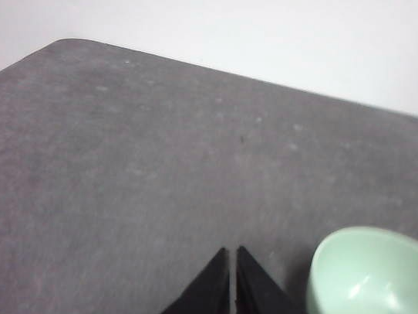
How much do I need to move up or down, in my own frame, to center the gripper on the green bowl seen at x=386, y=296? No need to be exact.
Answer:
13 centimetres down
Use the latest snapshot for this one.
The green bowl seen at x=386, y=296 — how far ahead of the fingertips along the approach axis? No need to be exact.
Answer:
13 centimetres
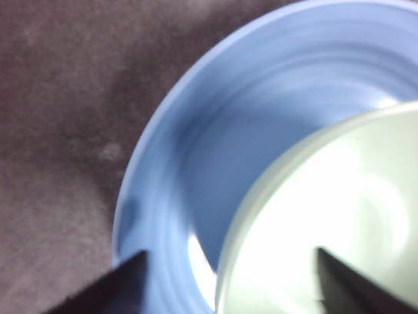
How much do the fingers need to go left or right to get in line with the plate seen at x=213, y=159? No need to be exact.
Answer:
1 centimetre left
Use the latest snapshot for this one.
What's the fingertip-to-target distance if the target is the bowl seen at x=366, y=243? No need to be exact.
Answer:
8 centimetres
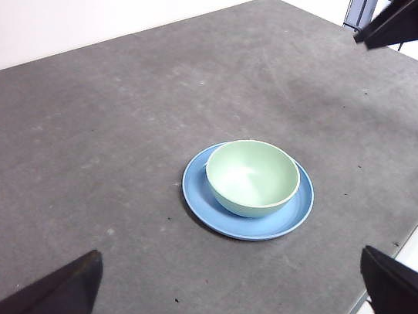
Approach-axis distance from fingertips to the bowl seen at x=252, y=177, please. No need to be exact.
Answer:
42 centimetres
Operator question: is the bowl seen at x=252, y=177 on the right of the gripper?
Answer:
Yes
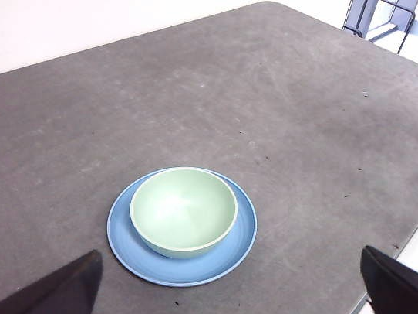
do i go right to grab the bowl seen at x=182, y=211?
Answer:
No
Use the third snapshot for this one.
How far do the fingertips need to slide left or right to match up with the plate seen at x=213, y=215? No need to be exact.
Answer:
3 centimetres left
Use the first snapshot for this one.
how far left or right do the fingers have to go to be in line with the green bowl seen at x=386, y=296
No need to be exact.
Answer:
13 centimetres right
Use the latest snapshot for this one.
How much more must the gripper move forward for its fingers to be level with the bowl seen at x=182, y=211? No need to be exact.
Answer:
36 centimetres
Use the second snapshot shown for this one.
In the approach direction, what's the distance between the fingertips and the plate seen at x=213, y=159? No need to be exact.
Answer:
4 centimetres
